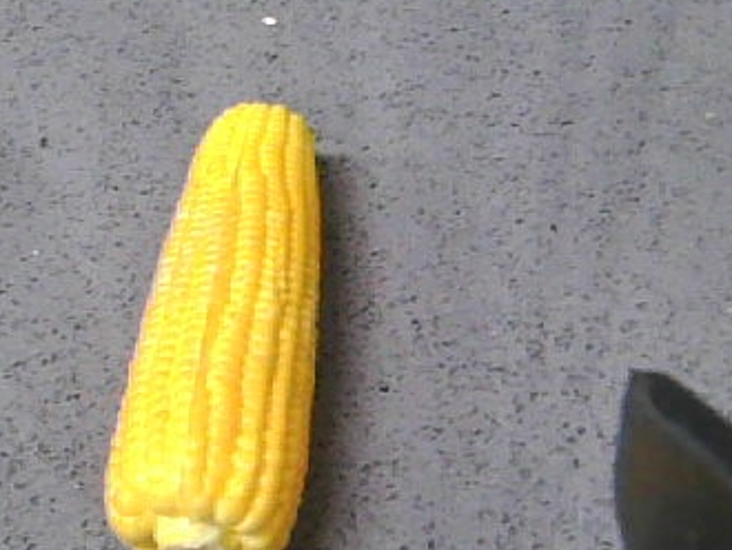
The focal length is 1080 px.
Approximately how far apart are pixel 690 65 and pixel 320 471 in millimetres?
222

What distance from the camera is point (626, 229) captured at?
1.235 feet

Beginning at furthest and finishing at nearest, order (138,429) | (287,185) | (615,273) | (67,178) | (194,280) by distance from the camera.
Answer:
1. (67,178)
2. (615,273)
3. (287,185)
4. (194,280)
5. (138,429)

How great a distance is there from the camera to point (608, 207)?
0.383m

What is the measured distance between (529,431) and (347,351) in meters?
0.060

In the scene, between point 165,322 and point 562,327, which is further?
point 562,327

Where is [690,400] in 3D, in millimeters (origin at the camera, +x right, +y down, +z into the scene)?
(29, 11, 101)

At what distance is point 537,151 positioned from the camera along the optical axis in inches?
15.74

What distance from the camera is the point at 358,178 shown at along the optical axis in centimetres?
39.4

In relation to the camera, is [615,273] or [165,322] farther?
[615,273]

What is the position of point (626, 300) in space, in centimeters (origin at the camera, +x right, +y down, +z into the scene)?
(8.3, 0.8, 35.8)

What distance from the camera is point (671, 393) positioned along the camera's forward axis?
103 millimetres

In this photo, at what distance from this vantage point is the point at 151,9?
45.9 centimetres

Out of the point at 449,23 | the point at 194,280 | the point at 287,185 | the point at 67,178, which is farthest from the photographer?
the point at 449,23

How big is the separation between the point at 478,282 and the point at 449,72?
106 millimetres

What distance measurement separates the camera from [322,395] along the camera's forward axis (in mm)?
337

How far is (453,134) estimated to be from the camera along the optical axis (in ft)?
1.334

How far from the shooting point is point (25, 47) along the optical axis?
0.445m

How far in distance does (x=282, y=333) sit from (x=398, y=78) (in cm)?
16.0

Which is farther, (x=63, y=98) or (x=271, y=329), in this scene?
(x=63, y=98)

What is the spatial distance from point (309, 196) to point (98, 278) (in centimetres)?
8.1

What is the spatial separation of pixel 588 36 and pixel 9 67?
0.239m

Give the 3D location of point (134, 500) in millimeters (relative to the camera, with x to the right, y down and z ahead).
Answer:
(-58, 55, 274)
